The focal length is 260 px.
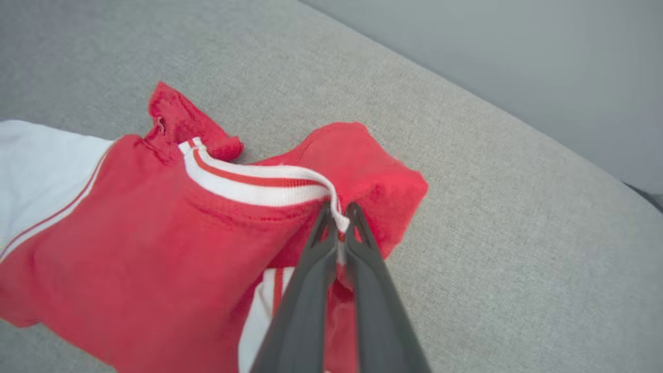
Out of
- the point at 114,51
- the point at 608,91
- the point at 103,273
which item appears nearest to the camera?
the point at 103,273

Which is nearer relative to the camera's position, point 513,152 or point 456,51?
point 513,152

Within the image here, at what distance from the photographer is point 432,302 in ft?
0.64

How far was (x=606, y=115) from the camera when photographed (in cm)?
35.5

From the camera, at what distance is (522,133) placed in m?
0.26

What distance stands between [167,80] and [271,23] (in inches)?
4.68

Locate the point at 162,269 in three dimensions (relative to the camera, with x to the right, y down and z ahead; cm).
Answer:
(-10.9, 5.4, 16.2)

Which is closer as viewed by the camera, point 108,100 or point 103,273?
point 103,273

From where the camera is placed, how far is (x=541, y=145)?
261mm

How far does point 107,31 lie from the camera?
0.23 metres

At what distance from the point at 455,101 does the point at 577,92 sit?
25.1 cm

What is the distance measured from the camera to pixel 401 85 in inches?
10.15

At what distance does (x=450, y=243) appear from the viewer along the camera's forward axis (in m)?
0.21

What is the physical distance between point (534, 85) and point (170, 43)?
490 mm

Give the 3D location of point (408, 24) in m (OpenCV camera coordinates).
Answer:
(0.122, -0.254, 0.390)

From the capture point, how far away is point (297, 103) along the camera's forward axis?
0.757 ft

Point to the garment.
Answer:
[156, 233]

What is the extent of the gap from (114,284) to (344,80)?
0.25 metres
